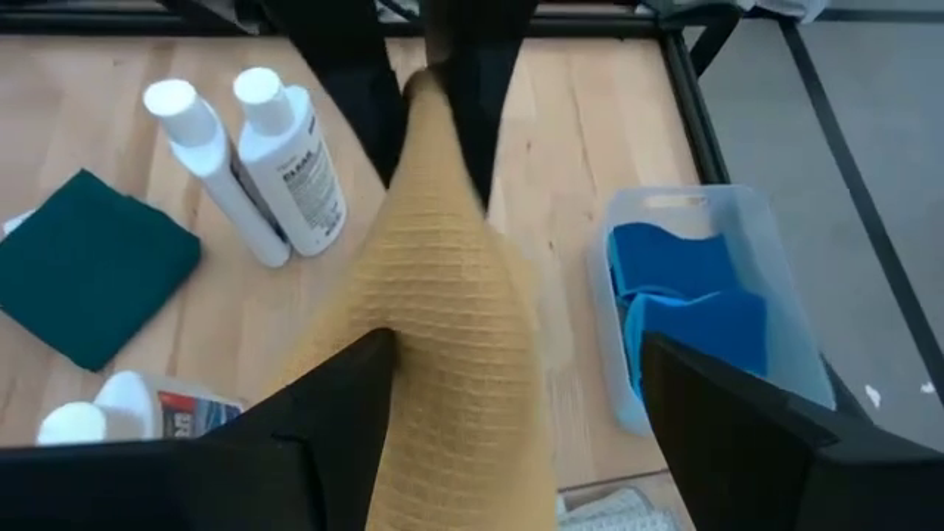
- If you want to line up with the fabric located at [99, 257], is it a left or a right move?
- Left.
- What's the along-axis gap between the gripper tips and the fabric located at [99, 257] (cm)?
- 27 centimeters.
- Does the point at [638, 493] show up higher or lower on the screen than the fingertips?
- Lower.
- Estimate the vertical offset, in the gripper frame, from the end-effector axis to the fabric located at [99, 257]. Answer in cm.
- 7 centimeters down.
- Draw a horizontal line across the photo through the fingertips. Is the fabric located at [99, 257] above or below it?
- Above.
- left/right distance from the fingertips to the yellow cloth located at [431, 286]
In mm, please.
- 20 millimeters left.
